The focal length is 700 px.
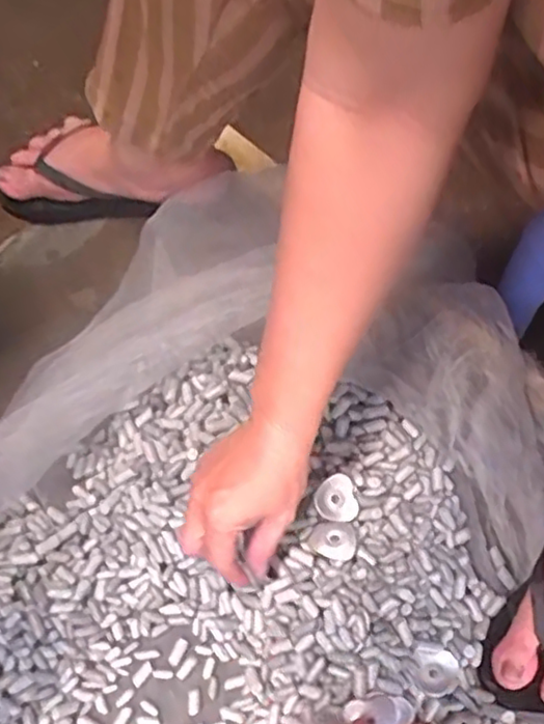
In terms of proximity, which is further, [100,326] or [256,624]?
[100,326]

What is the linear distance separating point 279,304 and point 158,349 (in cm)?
18.4

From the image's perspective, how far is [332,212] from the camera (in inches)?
15.50

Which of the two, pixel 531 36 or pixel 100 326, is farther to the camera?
pixel 100 326

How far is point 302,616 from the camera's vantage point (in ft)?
1.621

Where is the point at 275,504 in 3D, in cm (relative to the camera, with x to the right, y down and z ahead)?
(0.3, 9.8, 46.0)

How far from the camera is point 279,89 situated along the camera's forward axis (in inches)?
20.86

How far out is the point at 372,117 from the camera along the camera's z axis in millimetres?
362

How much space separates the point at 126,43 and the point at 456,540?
0.425 metres

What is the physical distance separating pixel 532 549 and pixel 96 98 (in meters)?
0.488

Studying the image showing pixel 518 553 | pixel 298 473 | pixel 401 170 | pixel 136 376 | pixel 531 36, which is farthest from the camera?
pixel 136 376

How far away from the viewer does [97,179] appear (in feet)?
2.292

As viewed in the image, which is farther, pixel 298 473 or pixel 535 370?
pixel 535 370

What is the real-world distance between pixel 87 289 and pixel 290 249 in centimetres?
33.7

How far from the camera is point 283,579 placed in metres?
0.501

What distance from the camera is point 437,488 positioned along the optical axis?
0.545 metres

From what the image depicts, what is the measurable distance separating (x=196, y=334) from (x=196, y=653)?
0.259 m

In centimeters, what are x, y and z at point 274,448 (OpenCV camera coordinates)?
(0.2, 5.8, 45.0)

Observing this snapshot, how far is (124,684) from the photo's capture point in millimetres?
518

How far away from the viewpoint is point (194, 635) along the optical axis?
53.3 centimetres

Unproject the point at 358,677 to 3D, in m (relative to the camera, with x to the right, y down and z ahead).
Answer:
(0.060, 0.224, 0.456)

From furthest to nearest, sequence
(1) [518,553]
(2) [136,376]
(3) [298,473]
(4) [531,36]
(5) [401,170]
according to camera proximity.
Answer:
(2) [136,376] > (1) [518,553] > (3) [298,473] > (5) [401,170] > (4) [531,36]

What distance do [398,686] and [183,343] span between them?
32.1 centimetres
